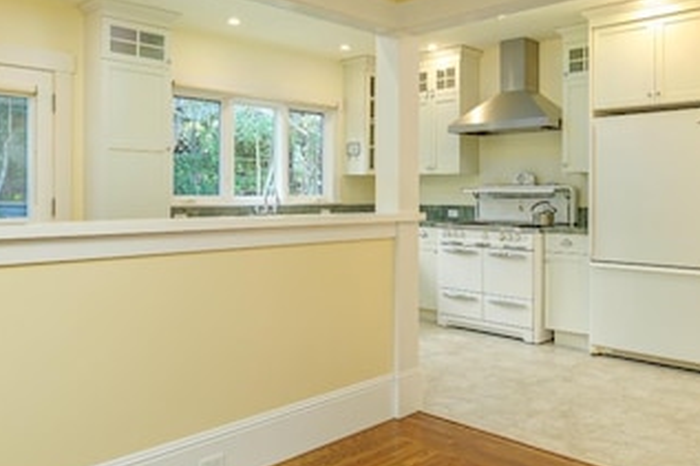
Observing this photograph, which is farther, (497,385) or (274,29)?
(274,29)

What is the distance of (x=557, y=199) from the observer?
5.46 meters

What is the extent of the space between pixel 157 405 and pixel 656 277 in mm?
3547

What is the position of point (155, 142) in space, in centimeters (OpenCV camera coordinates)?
(-158, -76, 500)

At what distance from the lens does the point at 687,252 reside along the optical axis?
4226mm

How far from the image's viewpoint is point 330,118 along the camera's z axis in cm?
673

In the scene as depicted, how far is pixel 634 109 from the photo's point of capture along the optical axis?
4476mm

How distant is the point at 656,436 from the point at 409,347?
54.5 inches

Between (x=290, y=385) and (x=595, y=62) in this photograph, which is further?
(x=595, y=62)

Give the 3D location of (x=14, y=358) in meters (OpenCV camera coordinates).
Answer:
(-1.16, 0.42, 2.20)

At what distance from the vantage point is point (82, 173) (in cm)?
486

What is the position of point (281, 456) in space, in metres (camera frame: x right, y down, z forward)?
(-0.32, 1.04, 3.01)

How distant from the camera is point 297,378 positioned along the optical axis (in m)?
3.10

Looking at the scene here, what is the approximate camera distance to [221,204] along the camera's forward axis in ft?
19.1

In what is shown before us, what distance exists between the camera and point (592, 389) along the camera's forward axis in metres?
3.99

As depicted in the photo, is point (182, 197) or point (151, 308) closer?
point (151, 308)

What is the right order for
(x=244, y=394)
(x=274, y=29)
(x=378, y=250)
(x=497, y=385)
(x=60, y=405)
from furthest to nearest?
1. (x=274, y=29)
2. (x=497, y=385)
3. (x=378, y=250)
4. (x=244, y=394)
5. (x=60, y=405)

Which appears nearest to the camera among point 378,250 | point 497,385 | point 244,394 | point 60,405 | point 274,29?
point 60,405

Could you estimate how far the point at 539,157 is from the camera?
5694 mm

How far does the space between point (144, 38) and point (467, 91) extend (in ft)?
9.92

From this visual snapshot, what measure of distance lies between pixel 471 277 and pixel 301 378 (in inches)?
109

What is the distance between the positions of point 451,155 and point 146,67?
9.67 ft

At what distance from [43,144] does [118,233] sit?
276 cm
